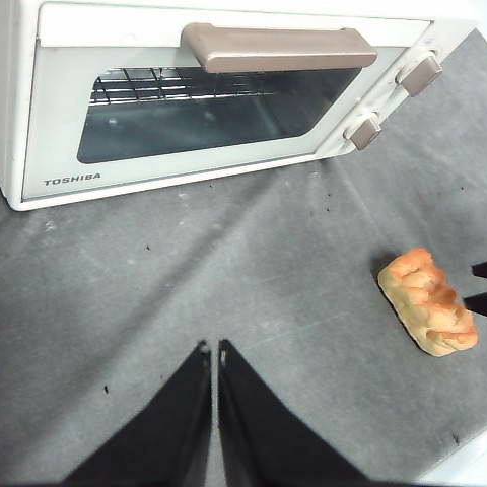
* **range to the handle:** 9.3 inches
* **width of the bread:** 2.2 inches
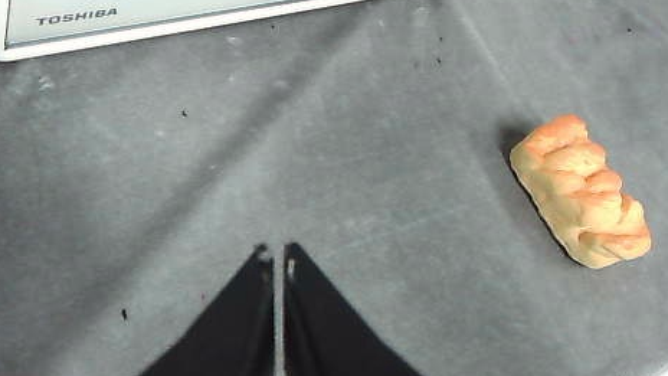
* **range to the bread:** 16.8 inches
